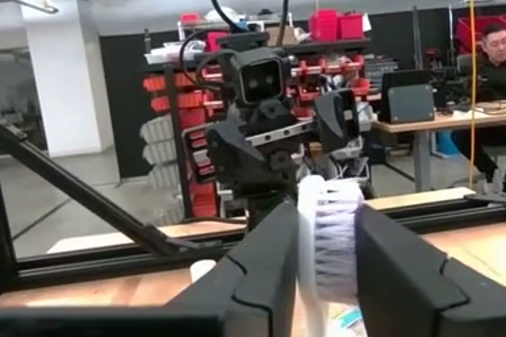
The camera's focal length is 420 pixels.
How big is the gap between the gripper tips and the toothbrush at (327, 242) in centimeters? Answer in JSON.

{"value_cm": 1.4}

